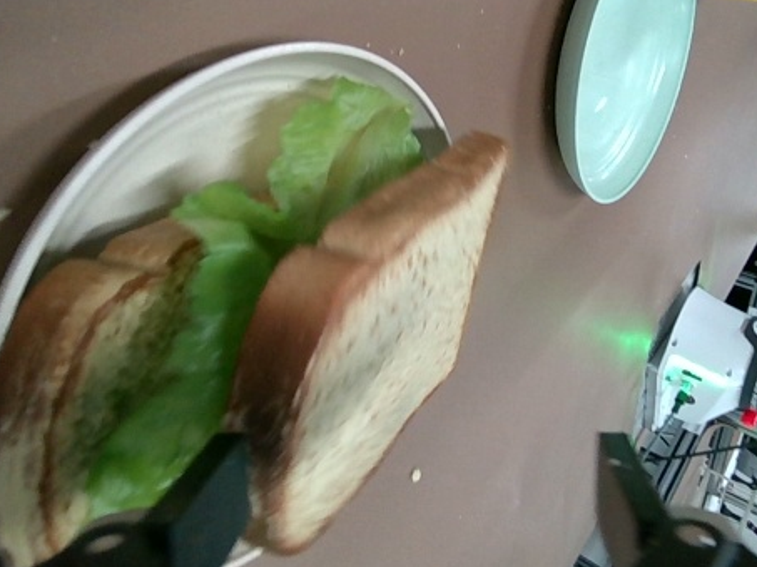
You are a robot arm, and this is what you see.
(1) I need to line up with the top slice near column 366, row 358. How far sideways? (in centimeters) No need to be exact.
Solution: 2 to the left
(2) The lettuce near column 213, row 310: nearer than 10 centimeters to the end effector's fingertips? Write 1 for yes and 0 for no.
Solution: 1
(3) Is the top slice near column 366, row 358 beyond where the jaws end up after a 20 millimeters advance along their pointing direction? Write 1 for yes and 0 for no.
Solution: 1
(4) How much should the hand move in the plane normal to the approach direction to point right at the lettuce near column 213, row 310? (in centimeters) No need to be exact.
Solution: 6 to the left and 3 up
